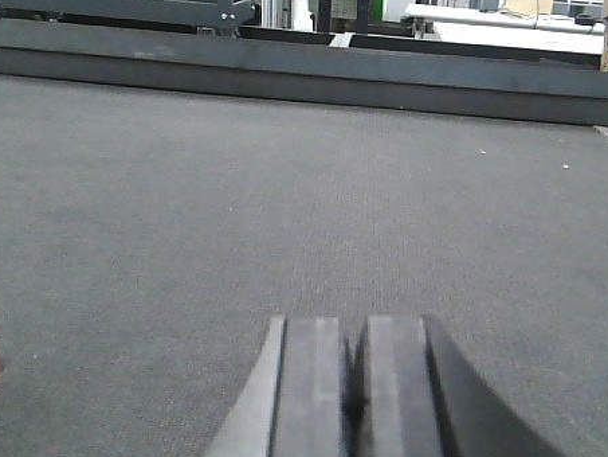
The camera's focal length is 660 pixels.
how far away is pixel (10, 237) from the camera in this shot
510 millimetres.

Is pixel (328, 105) at less than 430 millimetres from the camera?
No.

Where along the depth axis is pixel (305, 346), counting from the camera?
104 millimetres.

Checking: how far is pixel (470, 161) from my camera right now?
735 millimetres.

From this vantage point, how far off is pixel (356, 285)?
464 millimetres.

Which one is more in the foreground, pixel (457, 89) or pixel (274, 308)?
Pixel (274, 308).

Work out how far pixel (470, 161) is from pixel (274, 308).
387 millimetres.

